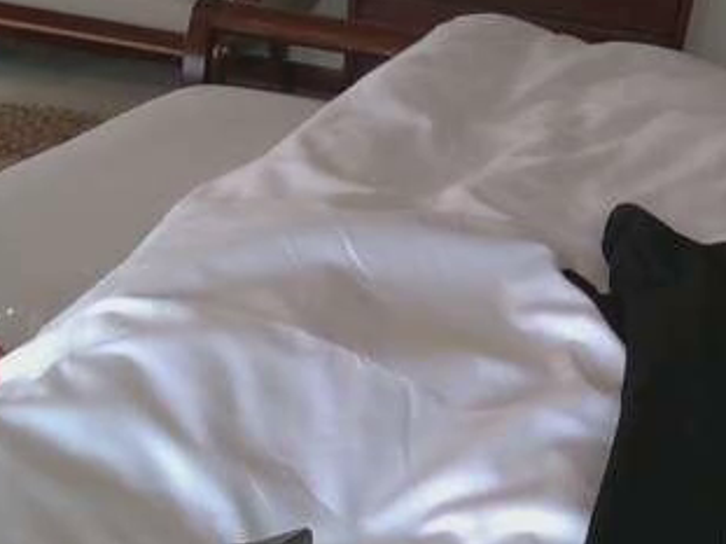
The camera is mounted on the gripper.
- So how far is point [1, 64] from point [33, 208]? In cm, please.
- approx 271.2 cm
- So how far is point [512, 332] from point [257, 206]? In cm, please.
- approx 17.9 cm
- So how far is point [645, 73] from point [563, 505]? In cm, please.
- approx 111.9 cm
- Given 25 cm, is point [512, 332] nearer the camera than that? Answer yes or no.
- no
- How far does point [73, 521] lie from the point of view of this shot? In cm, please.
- Point [73, 521] sits about 32.8 cm away.
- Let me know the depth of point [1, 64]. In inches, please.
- Somewhere near 140.7 in.
